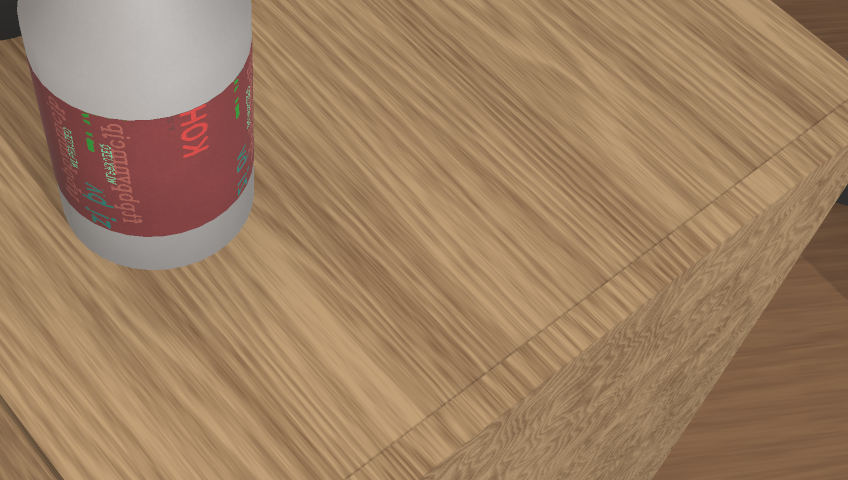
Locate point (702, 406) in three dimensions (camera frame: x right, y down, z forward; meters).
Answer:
(0.147, 0.088, 0.653)

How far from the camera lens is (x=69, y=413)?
0.283m

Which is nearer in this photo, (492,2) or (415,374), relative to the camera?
(415,374)

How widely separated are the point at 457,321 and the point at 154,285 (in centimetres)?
7.5

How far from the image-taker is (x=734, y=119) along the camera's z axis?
0.354 metres

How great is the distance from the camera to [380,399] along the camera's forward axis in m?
0.293

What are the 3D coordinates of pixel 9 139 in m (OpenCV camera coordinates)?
(-0.108, -0.026, 0.323)

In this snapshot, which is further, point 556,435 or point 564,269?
point 556,435

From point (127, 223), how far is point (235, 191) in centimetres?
2.7

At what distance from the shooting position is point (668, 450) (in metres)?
0.566

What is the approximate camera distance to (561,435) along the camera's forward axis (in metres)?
0.364

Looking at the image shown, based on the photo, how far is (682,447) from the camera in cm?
63.9

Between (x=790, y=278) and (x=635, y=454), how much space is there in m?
0.248

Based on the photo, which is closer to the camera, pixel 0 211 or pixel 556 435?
pixel 0 211

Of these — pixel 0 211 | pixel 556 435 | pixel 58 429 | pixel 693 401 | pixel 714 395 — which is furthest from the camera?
pixel 714 395

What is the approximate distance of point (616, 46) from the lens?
36.5 cm

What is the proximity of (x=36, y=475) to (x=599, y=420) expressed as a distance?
312mm

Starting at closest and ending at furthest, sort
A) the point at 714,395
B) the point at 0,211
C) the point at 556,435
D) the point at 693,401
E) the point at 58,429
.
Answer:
the point at 58,429 < the point at 0,211 < the point at 556,435 < the point at 693,401 < the point at 714,395

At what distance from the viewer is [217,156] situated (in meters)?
0.280

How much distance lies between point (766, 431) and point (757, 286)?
255 millimetres

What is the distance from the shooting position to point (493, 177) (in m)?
0.333

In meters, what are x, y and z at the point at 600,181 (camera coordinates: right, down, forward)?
(0.048, -0.016, 0.336)

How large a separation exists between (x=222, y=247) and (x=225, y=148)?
0.127 ft
